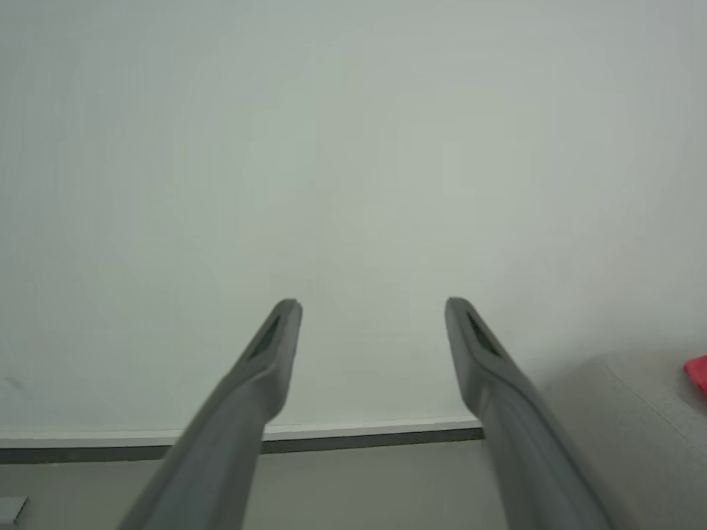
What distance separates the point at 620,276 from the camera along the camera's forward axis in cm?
67.2

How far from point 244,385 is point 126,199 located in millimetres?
485

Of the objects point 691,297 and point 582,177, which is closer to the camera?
point 582,177

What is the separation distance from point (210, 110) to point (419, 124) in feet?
0.879

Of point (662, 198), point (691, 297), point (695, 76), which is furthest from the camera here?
point (691, 297)

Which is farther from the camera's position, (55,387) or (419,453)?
(419,453)

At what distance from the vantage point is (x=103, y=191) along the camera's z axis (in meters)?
0.458

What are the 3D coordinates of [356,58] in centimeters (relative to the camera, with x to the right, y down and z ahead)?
(0.4, -25.5, 45.1)

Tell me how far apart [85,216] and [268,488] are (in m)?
0.527

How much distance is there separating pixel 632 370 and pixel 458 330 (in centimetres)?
63.0

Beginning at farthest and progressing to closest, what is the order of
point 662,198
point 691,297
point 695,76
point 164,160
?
point 691,297
point 662,198
point 695,76
point 164,160

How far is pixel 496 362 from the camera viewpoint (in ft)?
0.255

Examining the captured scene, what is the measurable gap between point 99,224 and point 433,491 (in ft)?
2.336

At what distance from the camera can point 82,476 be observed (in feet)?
1.934

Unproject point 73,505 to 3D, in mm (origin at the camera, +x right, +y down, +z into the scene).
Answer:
(-451, 386, 546)

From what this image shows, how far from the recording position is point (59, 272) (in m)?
0.486

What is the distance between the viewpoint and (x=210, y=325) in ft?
1.838

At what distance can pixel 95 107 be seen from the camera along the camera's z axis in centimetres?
42.2

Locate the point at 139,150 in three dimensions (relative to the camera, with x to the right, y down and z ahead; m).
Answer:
(-0.263, -0.141, 0.448)

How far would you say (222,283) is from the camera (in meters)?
0.535

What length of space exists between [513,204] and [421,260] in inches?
6.73

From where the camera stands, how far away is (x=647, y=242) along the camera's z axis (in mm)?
650
